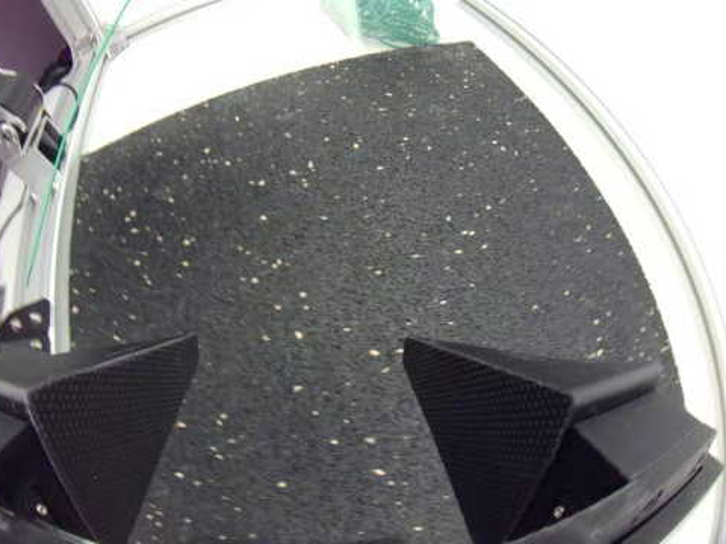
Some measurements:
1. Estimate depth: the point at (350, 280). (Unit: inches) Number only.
10.9
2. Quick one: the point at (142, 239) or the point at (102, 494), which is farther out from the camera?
point at (142, 239)
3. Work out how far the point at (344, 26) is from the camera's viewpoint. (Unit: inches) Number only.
16.2
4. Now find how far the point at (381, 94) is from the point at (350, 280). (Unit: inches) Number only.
9.0
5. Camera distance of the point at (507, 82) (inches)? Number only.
14.8
